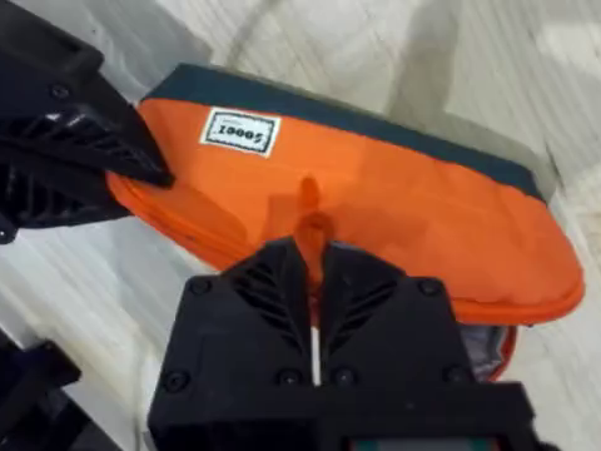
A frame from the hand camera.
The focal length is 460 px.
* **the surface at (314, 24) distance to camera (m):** 0.230
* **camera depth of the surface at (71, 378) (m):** 0.410
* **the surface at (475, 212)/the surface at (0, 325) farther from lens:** surface at (0, 325)
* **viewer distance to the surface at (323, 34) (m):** 0.231
